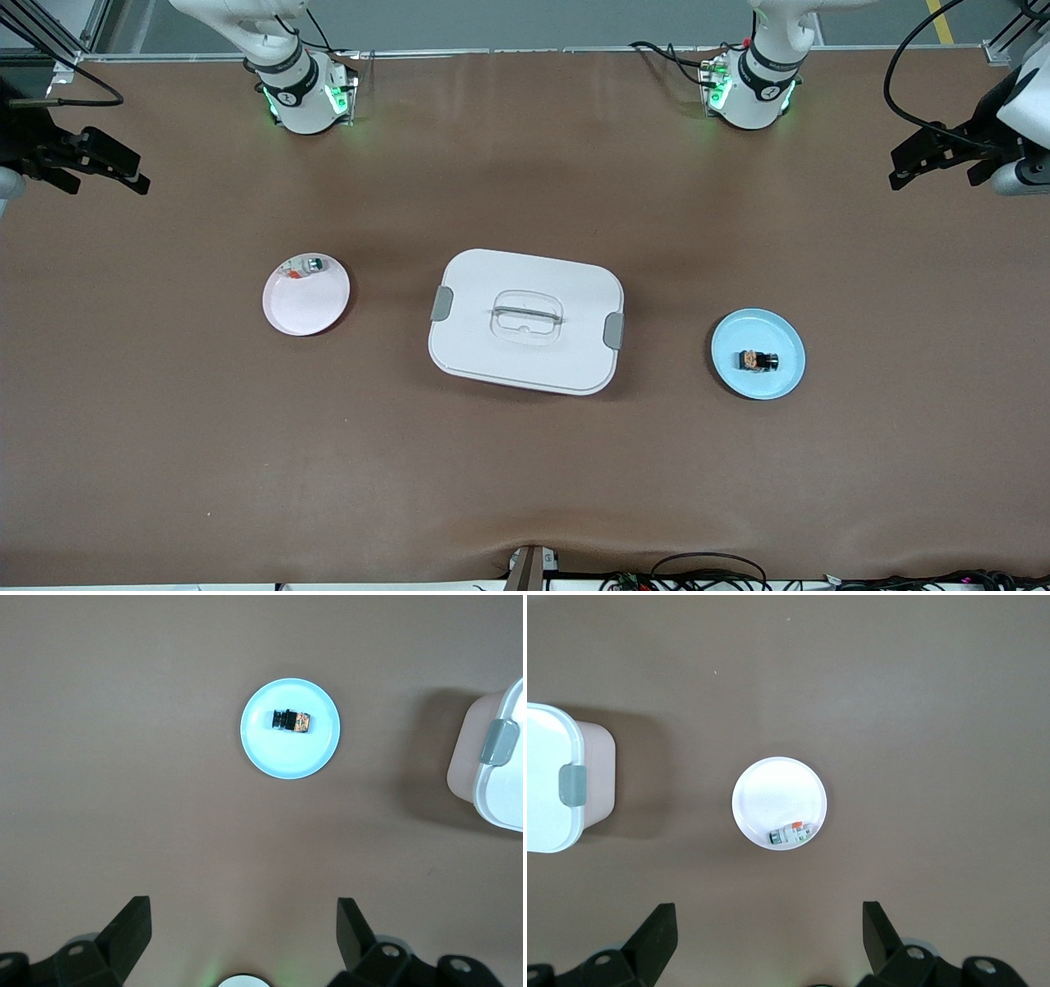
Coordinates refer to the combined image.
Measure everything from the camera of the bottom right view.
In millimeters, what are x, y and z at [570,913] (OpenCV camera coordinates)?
(-485, 267, 691)

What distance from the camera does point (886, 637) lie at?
0.572 metres

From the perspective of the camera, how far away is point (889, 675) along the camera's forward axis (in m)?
0.583

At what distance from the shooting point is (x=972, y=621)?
56.1 centimetres

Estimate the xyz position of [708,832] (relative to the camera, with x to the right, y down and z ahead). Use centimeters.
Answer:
(-16.9, 8.2, 64.7)

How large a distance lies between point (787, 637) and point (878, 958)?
22.80 inches

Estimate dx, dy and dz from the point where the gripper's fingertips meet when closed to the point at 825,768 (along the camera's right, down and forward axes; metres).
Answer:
(0.079, -0.106, 0.451)

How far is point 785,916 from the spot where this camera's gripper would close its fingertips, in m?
0.544

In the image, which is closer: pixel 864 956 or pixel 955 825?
pixel 955 825

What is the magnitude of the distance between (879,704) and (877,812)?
20.8 centimetres

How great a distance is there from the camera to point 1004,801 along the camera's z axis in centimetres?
60.6

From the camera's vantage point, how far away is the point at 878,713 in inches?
23.39

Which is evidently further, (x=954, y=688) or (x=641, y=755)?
(x=641, y=755)

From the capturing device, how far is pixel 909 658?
1.890ft

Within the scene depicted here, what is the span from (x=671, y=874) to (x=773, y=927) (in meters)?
0.244

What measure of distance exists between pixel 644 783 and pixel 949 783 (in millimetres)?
601

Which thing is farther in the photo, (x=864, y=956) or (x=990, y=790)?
(x=864, y=956)

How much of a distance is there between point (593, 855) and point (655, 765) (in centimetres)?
24.0

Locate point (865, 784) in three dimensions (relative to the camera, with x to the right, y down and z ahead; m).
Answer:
(0.146, -0.014, 0.616)

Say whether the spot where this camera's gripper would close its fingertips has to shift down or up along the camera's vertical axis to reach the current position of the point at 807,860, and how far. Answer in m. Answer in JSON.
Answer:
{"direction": "down", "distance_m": 0.080}

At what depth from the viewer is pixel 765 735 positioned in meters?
0.611

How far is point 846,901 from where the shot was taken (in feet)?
2.148

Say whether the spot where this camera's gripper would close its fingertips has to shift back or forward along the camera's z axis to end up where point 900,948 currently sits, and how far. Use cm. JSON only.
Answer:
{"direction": "back", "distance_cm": 5.4}

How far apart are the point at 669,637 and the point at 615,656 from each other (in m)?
0.114

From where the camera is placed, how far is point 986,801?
60.8 centimetres
